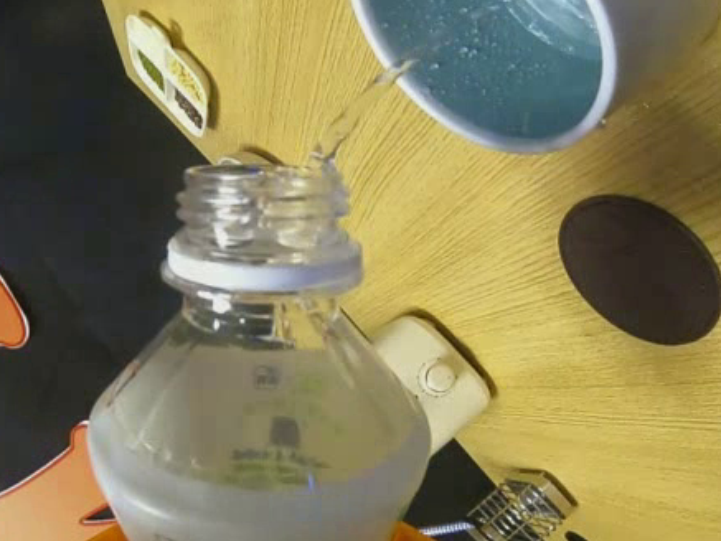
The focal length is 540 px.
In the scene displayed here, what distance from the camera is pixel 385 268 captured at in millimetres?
548

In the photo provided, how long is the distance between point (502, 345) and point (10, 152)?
2.756 ft

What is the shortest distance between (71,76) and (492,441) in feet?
3.138

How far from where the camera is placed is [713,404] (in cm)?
28.1

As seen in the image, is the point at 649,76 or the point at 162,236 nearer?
the point at 649,76

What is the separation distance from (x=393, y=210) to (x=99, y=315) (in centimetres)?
51.3

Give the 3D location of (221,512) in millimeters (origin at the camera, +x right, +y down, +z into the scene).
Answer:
(-19, 40, 69)

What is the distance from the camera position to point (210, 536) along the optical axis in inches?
2.74

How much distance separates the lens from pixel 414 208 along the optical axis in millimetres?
428

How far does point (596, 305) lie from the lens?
33.0 centimetres

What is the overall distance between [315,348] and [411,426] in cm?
2.4

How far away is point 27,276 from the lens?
726mm

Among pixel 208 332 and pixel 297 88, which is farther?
pixel 297 88

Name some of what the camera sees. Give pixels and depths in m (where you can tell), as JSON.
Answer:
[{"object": "dark round coaster", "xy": [642, 268], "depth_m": 0.278}, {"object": "bottle", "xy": [261, 467], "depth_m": 0.073}, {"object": "thin clear stream", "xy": [360, 104]}, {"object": "small cream-coloured fitting", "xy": [433, 378], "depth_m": 0.479}]

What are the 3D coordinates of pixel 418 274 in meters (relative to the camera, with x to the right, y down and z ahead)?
(0.054, 0.004, 0.501)

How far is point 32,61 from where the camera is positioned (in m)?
0.814

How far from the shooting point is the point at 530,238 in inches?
13.58

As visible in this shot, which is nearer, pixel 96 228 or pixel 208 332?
pixel 208 332
